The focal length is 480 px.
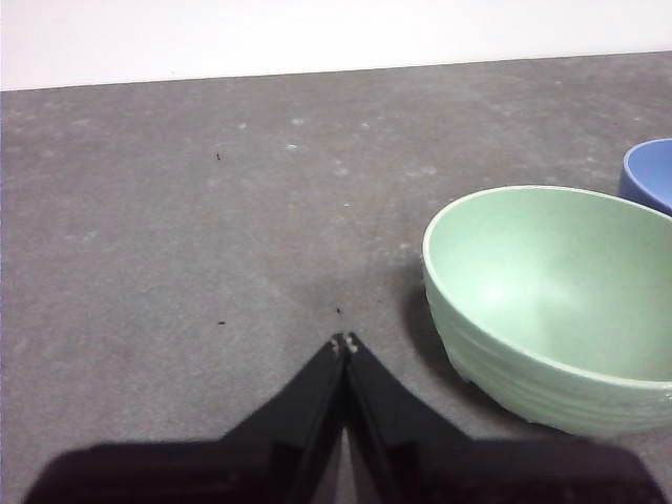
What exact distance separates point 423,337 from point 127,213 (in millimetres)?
265

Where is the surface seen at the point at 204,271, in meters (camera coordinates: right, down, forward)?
(-0.099, 0.013, 0.337)

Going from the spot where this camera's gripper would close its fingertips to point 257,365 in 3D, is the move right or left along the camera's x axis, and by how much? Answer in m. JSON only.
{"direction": "left", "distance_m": 0.049}

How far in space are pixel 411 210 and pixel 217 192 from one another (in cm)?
17.2

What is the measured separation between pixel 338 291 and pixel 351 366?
0.214 metres

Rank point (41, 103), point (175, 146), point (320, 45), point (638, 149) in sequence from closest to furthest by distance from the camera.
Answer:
point (638, 149)
point (175, 146)
point (41, 103)
point (320, 45)

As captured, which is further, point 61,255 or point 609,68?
point 609,68

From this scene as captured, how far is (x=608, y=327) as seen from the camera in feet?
0.898

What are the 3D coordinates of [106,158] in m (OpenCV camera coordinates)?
(-0.238, -0.095, 0.481)

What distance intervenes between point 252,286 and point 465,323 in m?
0.169

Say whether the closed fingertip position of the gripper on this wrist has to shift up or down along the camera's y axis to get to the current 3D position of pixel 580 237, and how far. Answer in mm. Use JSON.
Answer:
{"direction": "up", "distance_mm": 36}

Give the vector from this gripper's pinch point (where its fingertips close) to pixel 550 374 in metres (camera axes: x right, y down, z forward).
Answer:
(0.077, 0.018, 0.046)

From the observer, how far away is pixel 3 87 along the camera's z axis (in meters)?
0.648

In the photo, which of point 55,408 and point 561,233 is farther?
point 561,233

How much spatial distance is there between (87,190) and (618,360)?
0.427 meters

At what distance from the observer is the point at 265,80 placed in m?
0.691

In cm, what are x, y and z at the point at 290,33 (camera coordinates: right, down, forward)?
(-7.8, -31.9, 69.5)

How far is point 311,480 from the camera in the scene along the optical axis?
8.3 cm

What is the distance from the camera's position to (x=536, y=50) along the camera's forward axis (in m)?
0.796

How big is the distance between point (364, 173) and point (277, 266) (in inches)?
6.27

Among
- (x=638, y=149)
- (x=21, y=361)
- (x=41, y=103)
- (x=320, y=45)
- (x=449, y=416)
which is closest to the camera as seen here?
(x=449, y=416)

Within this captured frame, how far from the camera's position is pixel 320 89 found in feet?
2.169

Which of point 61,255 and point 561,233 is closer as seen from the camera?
point 561,233

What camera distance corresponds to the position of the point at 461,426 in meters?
0.241

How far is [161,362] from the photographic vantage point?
0.271 metres

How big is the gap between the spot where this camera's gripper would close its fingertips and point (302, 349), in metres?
0.153

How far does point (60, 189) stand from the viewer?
1.403 ft
